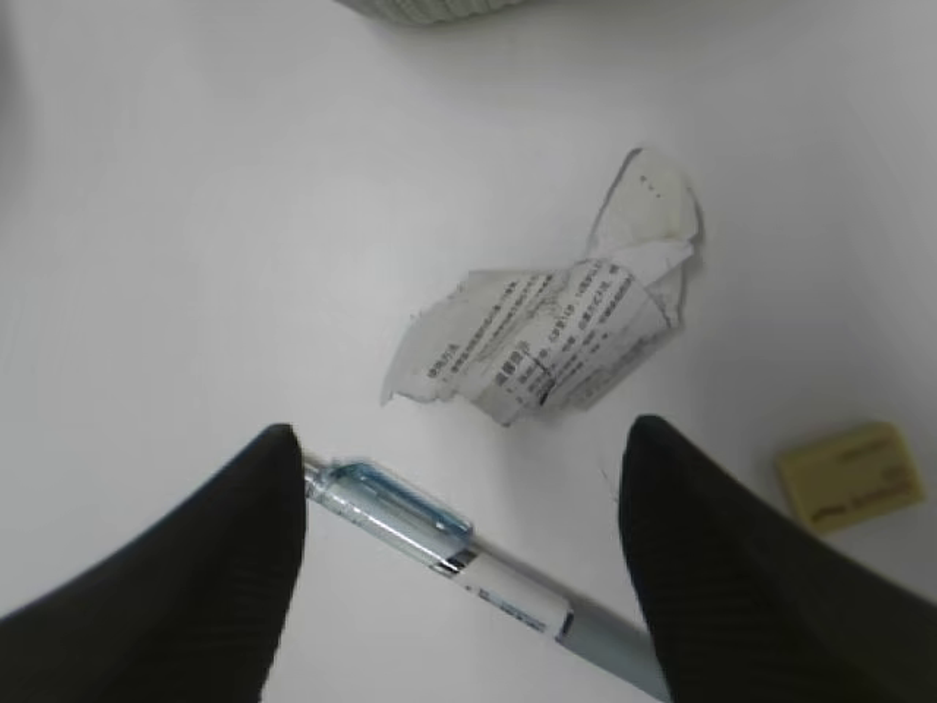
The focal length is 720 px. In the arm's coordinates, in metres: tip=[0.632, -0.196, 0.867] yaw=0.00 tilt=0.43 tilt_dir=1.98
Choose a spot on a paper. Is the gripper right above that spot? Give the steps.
Paper: at (549, 337)
Spot straight below the gripper: (496, 425)
Offset right in the picture ≈ 0.012 m
Offset up in the picture ≈ 0.020 m
Picture right, in the arm's axes = (cos(yaw), sin(yaw)) = (cos(0.00), sin(0.00)) = (1.000, 0.000)
Picture up, in the arm's axes = (-sin(yaw), cos(yaw)) = (0.000, 1.000)
Move = offset right × picture right + offset up × picture up = 0.012 × (1.000, 0.000) + 0.020 × (0.000, 1.000) = (0.012, 0.020) m
Goal = tip + move = (0.632, -0.196) + (0.012, 0.020) = (0.644, -0.176) m
Length of the move = √(0.012² + 0.020²) = 0.023 m
Lined up (within 0.02 m)? 0.023 ≥ 0.02, so no
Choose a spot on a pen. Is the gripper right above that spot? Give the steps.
Pen: at (441, 549)
Spot straight below the gripper: (496, 425)
Offset right in the picture ≈ -0.020 m
Offset up in the picture ≈ -0.042 m
Picture right, in the arm's axes = (cos(yaw), sin(yaw)) = (cos(0.00), sin(0.00)) = (1.000, 0.000)
Picture up, in the arm's axes = (-sin(yaw), cos(yaw)) = (0.000, 1.000)
Move = offset right × picture right + offset up × picture up = -0.020 × (1.000, 0.000) + (-0.042) × (0.000, 1.000) = (-0.020, -0.042) m
Goal = tip + move = (0.632, -0.196) + (-0.020, -0.042) = (0.612, -0.238) m
Length of the move = √((-0.020)² + (-0.042)²) = 0.047 m
Lined up (within 0.02 m)? 0.047 ≥ 0.02, so no
